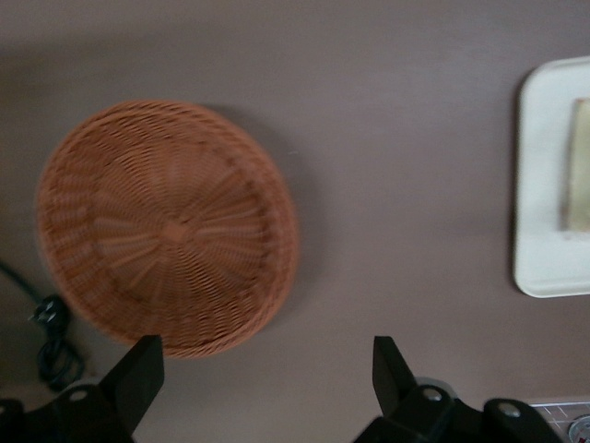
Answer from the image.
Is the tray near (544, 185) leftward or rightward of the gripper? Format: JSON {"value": "right"}
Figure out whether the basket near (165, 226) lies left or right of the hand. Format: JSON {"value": "left"}
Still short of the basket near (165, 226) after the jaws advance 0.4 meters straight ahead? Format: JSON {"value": false}
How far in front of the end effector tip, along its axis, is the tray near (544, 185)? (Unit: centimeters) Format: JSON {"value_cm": 24.8}
